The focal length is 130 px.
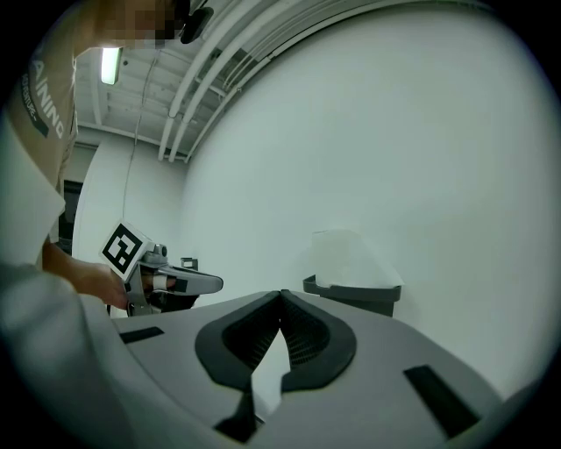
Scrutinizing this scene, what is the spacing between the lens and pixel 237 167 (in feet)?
2.057

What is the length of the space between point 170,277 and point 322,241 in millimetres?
244

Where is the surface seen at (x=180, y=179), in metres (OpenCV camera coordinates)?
(-1.585, -0.692, 1.723)

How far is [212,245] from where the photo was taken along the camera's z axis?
702mm

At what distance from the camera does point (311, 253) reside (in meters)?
0.324

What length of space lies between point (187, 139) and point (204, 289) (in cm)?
236.9

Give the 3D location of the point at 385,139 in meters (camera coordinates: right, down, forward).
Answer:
(0.242, -0.195, 0.231)

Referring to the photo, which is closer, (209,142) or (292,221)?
(292,221)

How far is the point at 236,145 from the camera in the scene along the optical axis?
0.695 m

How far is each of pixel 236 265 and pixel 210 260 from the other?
28.7 centimetres

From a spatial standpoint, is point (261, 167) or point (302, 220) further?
point (261, 167)

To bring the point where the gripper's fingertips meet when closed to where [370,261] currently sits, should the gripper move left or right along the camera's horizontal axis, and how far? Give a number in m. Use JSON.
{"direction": "right", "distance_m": 0.168}

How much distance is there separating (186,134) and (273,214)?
83.38 inches

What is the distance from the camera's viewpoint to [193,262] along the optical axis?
88.5 cm

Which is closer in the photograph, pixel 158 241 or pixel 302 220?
pixel 302 220

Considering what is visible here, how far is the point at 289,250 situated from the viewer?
369 millimetres

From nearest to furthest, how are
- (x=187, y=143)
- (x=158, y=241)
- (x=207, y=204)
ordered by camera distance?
(x=207, y=204)
(x=158, y=241)
(x=187, y=143)

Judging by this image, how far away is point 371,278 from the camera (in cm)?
19.2

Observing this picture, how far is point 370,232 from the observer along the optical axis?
0.800ft

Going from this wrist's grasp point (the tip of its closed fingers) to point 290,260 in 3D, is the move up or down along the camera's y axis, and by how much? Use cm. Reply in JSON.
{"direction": "down", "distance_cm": 4.9}

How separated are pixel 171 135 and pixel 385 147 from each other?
7.582ft

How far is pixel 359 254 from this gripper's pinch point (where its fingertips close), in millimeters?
181

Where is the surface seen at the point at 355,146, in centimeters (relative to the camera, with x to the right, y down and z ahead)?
(18.5, -19.1, 27.9)

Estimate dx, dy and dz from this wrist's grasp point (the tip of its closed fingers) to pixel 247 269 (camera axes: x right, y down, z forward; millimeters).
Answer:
(-120, 121, 368)

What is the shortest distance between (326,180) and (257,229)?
282 millimetres

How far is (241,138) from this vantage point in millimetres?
665

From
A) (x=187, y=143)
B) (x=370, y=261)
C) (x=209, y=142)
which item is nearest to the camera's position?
(x=370, y=261)
